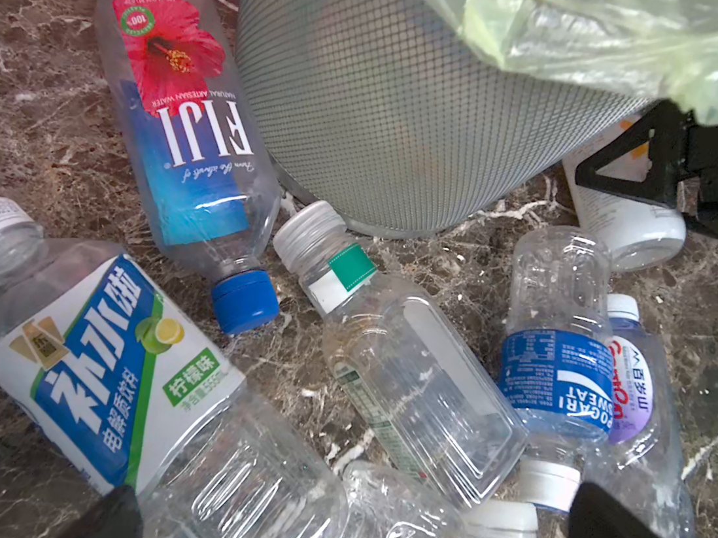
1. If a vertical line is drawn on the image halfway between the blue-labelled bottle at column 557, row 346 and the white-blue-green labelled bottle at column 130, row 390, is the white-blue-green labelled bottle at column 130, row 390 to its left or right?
left
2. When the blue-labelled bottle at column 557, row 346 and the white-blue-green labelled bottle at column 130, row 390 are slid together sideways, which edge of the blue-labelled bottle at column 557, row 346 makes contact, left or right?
left
